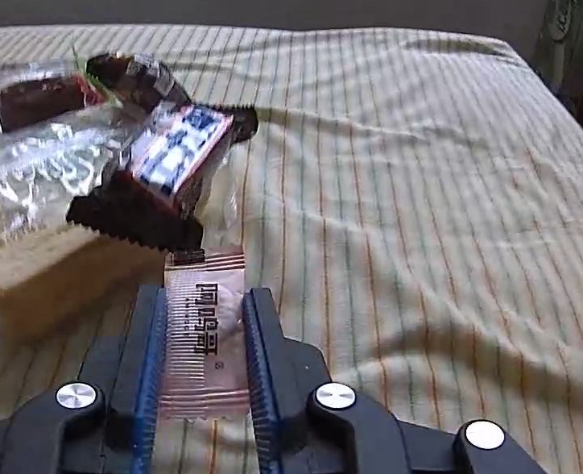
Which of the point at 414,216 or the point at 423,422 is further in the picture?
the point at 414,216

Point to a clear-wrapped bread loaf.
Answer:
(26,230)

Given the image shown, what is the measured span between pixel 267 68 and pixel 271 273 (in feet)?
0.58

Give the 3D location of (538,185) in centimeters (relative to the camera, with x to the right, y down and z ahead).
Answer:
(13.7, -2.4, 24.9)

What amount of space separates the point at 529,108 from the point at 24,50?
36.5cm

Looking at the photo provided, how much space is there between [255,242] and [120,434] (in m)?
0.13

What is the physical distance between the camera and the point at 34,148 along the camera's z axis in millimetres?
170

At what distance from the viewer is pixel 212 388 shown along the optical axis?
0.378 feet

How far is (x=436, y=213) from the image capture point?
230 millimetres

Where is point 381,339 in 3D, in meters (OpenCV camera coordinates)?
(0.033, 0.037, 0.174)

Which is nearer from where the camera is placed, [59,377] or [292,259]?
[59,377]

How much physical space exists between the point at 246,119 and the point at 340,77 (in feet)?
0.50

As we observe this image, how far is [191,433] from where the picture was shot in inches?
5.55

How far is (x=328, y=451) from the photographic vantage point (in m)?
0.08

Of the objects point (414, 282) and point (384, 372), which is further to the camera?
point (414, 282)

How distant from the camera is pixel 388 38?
0.36m

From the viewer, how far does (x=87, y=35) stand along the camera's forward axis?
0.33m

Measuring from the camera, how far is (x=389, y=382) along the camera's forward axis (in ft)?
0.53
